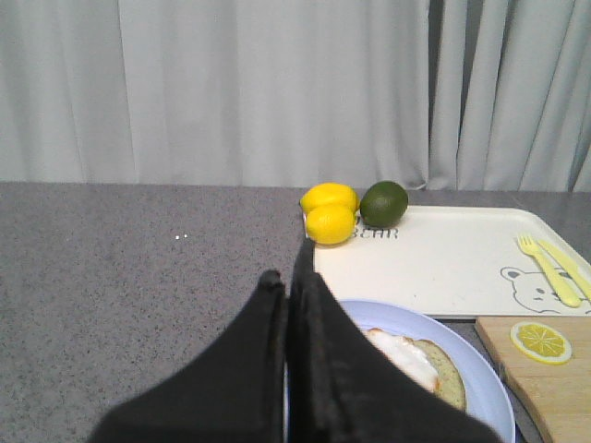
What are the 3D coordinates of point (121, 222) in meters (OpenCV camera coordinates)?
(-0.264, 0.033, 0.687)

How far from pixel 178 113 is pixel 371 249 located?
1.266 feet

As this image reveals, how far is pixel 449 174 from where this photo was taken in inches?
32.91

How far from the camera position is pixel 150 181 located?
80.8 centimetres

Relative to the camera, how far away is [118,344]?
1.535 feet

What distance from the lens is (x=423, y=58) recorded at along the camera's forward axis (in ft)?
2.371

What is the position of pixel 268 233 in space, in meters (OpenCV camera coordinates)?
(-0.042, 0.049, 0.675)

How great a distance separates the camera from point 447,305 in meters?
0.541

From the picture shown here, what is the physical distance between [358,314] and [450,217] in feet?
1.066

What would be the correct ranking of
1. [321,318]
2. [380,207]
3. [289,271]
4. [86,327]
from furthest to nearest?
1. [380,207]
2. [289,271]
3. [86,327]
4. [321,318]

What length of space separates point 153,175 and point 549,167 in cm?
72.4

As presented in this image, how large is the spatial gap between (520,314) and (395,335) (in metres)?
0.169

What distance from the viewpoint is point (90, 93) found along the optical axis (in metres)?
0.729

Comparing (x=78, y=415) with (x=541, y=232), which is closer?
(x=78, y=415)

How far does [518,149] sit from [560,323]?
0.408 m

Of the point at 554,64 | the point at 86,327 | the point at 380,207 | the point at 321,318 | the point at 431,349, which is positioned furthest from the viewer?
the point at 554,64

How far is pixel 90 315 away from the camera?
50.5cm

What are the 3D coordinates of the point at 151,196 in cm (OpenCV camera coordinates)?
(-24.5, -0.8, 77.1)

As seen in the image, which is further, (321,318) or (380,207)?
(380,207)

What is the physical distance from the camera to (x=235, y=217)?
28.21 inches

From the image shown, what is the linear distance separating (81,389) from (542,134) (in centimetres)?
79.7

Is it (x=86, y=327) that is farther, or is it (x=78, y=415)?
(x=86, y=327)

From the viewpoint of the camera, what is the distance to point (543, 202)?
2.663 ft
